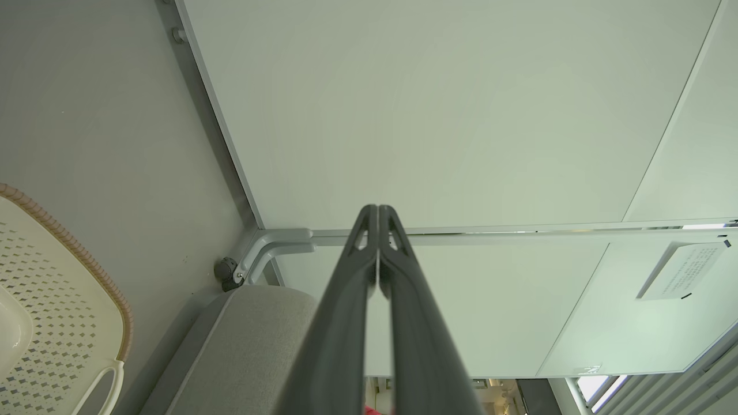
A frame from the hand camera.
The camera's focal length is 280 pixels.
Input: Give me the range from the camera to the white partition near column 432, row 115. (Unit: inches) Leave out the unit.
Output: 27.9
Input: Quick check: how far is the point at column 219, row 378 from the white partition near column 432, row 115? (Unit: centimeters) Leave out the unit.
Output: 73.5
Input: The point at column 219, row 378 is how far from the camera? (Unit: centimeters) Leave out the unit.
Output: 52.0
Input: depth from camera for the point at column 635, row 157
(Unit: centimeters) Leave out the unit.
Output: 74.3
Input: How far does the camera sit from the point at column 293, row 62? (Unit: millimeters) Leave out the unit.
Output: 657
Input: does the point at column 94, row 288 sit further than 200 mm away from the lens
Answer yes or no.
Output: yes
